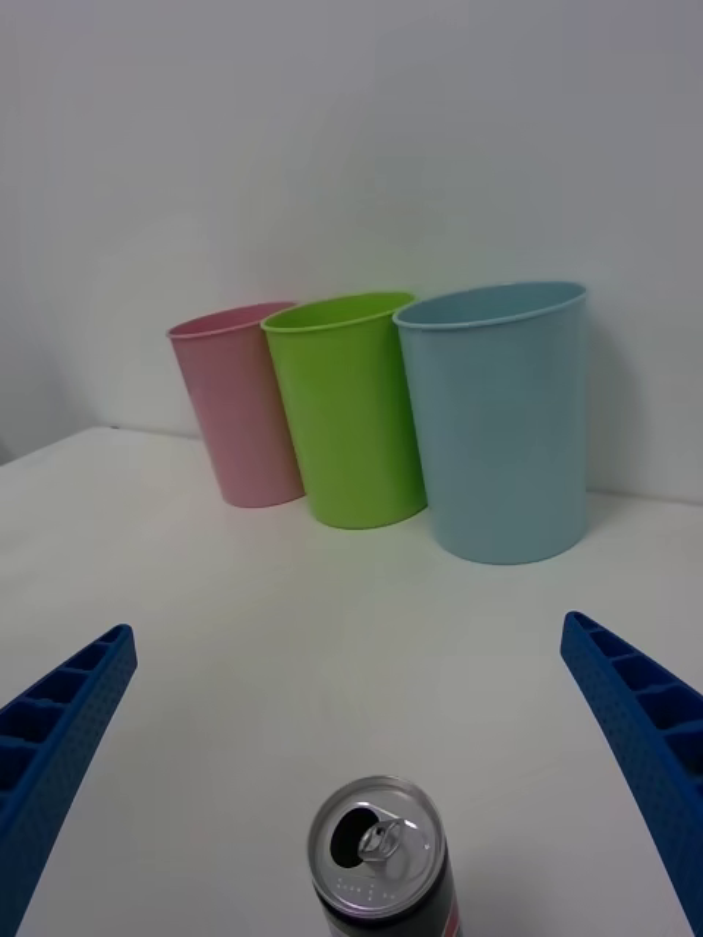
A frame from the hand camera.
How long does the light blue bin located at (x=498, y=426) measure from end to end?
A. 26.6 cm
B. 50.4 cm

A

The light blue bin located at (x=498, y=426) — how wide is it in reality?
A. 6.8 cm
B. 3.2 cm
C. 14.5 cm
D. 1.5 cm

C

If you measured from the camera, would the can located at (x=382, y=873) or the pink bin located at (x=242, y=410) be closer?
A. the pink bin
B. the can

B

